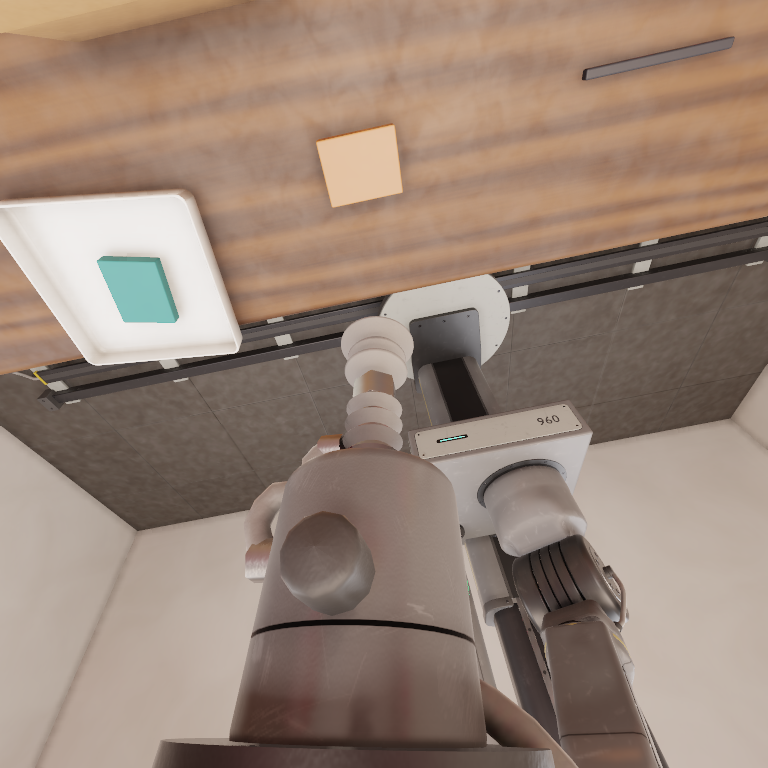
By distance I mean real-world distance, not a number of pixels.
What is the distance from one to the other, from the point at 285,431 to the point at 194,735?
1.22 metres

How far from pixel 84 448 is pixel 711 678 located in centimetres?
270.1

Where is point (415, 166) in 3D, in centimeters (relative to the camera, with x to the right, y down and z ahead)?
(3.9, -26.7, 44.2)

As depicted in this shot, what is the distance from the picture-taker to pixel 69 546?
1.73 meters

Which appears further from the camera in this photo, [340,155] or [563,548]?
[563,548]

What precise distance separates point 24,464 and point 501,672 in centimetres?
220.2

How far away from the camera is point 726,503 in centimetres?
171.7

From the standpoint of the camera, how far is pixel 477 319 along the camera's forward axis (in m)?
1.13

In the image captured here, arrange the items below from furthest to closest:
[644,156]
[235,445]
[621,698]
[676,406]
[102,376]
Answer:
1. [676,406]
2. [235,445]
3. [102,376]
4. [644,156]
5. [621,698]

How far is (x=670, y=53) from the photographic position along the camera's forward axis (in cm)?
38.9

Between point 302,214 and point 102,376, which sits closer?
point 302,214

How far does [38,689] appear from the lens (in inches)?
58.53

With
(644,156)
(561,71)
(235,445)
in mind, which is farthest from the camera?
(235,445)

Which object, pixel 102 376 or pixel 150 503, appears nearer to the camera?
pixel 102 376

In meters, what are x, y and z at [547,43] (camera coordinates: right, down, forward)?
(0.173, -0.360, 0.381)

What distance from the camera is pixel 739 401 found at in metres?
1.96

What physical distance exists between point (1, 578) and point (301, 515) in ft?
7.12

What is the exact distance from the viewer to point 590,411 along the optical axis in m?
1.88

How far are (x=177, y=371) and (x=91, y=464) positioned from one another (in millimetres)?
830

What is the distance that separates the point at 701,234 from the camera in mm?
1290

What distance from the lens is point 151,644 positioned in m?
1.68

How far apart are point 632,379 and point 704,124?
157.9cm

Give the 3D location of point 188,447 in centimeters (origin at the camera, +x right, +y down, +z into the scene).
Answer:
(-94.7, 30.8, 174.6)
